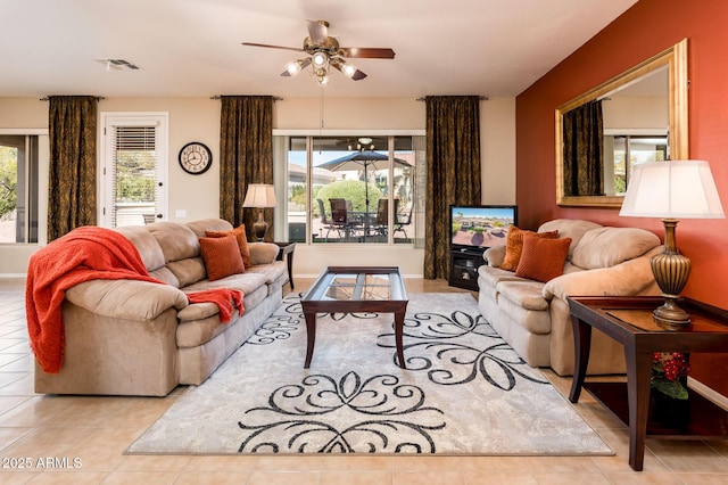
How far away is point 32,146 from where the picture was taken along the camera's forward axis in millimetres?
5980

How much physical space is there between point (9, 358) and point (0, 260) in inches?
167

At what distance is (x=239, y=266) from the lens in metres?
3.83

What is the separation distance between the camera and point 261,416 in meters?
2.09

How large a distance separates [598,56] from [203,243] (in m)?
4.13

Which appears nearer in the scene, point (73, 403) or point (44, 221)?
point (73, 403)

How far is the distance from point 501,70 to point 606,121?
5.40ft

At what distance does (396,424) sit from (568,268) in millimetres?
2232

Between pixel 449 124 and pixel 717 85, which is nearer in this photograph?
pixel 717 85

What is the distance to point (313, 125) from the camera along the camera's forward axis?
19.6ft

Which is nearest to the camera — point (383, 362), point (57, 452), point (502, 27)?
point (57, 452)

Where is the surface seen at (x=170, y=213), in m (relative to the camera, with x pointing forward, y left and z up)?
(6.01, 2.97, 0.44)

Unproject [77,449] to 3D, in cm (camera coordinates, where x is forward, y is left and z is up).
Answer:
(180, 132, -95)

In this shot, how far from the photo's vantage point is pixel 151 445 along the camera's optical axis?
1.82m

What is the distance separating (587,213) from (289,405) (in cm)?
338

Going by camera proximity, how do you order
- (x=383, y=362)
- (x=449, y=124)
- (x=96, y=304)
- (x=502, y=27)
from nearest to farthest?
(x=96, y=304), (x=383, y=362), (x=502, y=27), (x=449, y=124)

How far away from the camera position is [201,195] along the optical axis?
5977mm

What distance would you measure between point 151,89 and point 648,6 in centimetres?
580

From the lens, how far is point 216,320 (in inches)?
100

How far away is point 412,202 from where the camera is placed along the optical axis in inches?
238

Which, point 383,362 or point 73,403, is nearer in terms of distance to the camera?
point 73,403

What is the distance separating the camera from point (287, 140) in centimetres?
599

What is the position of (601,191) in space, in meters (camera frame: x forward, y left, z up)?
(3.62, -2.19, 0.47)
